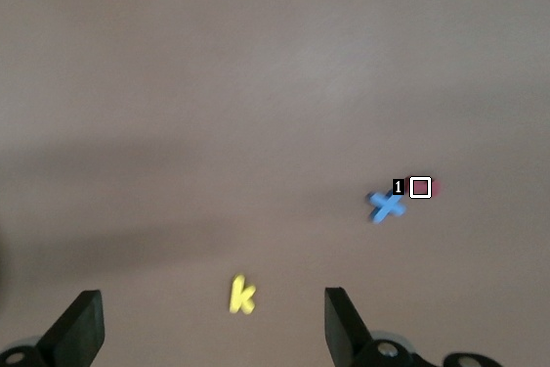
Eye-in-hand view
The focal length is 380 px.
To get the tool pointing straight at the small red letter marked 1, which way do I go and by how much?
19.1 cm right, then 0.6 cm up.
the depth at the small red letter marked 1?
37.1 cm.
